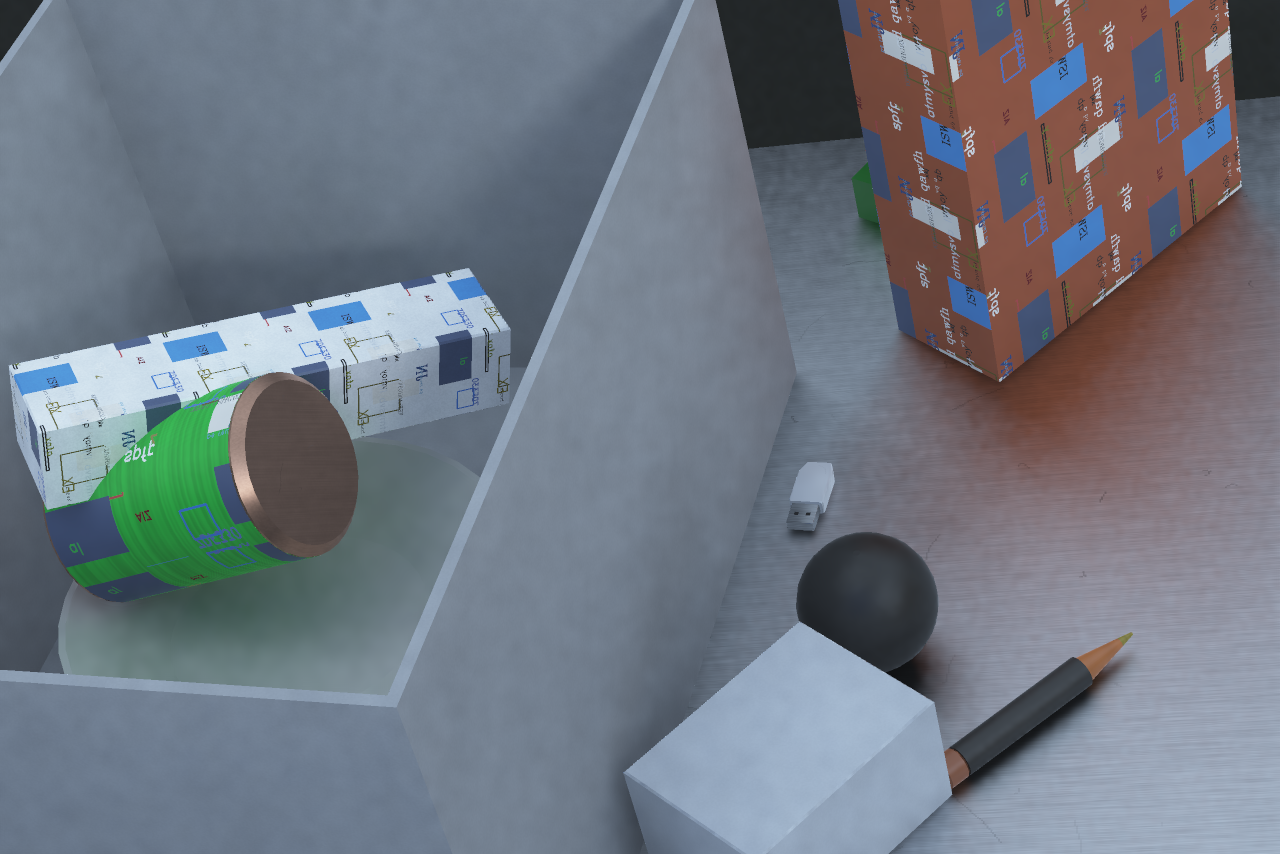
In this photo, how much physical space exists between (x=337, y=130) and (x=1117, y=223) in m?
0.35

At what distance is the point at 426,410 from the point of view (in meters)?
1.16

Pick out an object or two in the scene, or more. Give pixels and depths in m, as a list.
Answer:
- box [323, 343]: 1.138 m
- ball [870, 598]: 1.098 m

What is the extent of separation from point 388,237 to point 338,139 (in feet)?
0.19

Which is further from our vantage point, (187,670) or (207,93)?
(207,93)

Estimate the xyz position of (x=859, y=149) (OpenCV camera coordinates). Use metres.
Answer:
(0.109, -0.138, 1.399)

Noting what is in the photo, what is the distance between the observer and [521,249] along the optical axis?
4.161 feet

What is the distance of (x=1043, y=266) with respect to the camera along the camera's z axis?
1236 millimetres

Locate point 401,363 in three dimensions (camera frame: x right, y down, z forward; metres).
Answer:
(-0.096, -0.026, 1.139)

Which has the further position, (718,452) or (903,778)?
(718,452)

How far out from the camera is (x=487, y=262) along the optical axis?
4.198ft

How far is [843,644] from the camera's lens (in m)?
1.10

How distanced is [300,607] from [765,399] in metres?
0.23

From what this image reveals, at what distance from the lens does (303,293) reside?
132.4 centimetres

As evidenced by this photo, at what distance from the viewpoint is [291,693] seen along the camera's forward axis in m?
0.88

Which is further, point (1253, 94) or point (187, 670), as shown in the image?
point (1253, 94)

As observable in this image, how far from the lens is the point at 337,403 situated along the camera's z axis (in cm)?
113.8

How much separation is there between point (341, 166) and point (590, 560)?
309 mm
